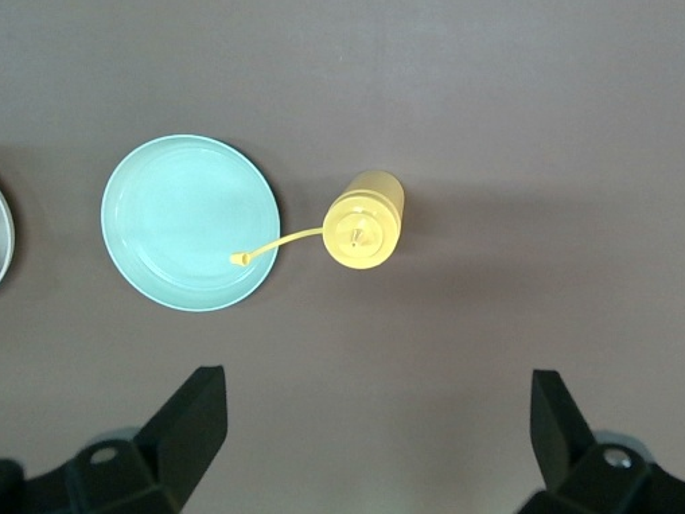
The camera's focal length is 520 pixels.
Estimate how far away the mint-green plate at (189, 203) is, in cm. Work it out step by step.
Actual size ~ 19.5 cm
Edges: (101, 222), (279, 222)
Size in pixels = 279 - 101 = 178 px
Depth = focal length * actual size / size in pixels = 520 * 19.5 / 178 = 57.0 cm
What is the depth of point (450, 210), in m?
0.58
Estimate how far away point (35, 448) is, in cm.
64.8
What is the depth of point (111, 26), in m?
0.56
